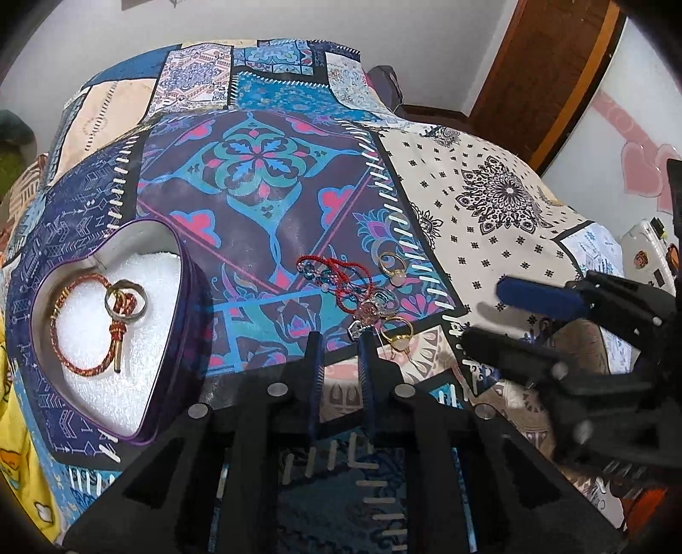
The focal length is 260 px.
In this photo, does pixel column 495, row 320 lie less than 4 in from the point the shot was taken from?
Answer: No.
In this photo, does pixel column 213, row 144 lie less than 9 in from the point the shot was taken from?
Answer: Yes.
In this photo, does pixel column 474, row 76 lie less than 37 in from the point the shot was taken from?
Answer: No.
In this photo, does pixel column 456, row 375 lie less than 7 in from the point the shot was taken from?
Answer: Yes.
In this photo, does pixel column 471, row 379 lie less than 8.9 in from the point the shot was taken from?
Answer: Yes.
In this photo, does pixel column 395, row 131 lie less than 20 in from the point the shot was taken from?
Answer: Yes.
